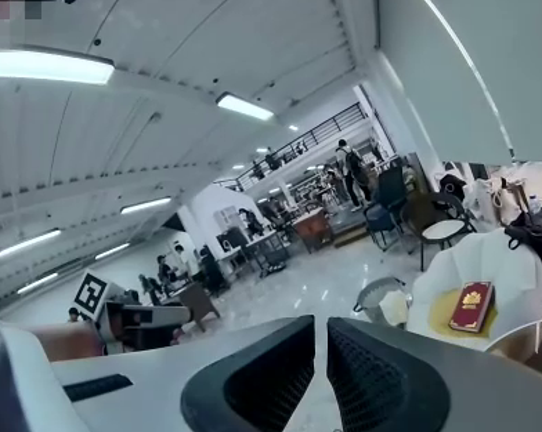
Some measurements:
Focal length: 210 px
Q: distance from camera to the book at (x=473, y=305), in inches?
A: about 27 in
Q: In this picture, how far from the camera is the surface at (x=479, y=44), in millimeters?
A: about 539 mm
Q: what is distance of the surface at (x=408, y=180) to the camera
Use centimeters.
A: about 258 cm
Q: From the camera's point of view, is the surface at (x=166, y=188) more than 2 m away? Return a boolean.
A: true
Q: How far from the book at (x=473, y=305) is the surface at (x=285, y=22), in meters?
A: about 2.92 m
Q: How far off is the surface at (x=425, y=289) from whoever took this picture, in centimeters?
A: about 107 cm
